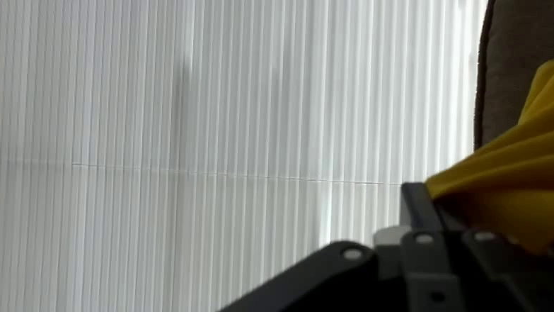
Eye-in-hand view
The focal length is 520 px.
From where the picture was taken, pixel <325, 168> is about 89.2 cm away.
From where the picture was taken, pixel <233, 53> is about 97.1 cm away.
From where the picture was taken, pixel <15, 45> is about 117.3 cm away.
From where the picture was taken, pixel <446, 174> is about 15.5 cm away.
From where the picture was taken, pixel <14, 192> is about 115.9 cm away.
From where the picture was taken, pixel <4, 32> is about 118.7 cm away.
